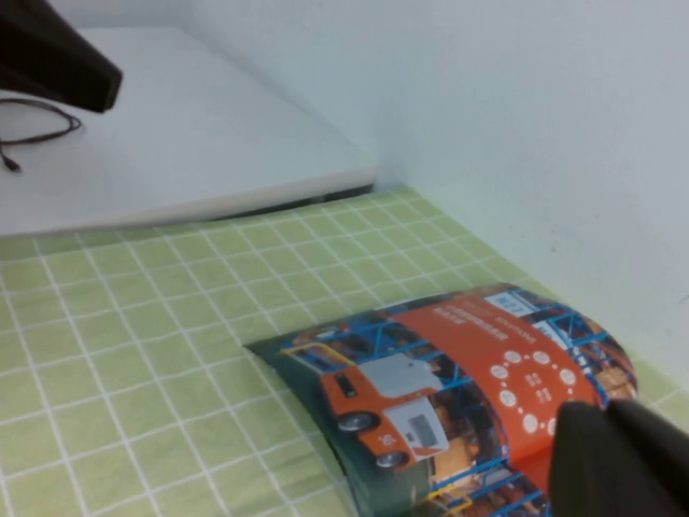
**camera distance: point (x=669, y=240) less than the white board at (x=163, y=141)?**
Yep

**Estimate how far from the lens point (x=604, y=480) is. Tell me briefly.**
Point (x=604, y=480) appears at a camera distance of 8.9 cm.

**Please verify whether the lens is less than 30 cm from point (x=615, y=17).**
Nope

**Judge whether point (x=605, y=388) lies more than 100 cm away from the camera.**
Nope

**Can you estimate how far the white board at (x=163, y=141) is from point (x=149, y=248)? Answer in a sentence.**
The distance of point (x=149, y=248) from the white board at (x=163, y=141) is about 25.6 cm.

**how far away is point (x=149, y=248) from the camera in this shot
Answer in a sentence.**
The estimated depth of point (x=149, y=248) from the camera is 64.3 cm.

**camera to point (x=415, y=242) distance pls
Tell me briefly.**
The scene depth at point (x=415, y=242) is 72.1 cm.

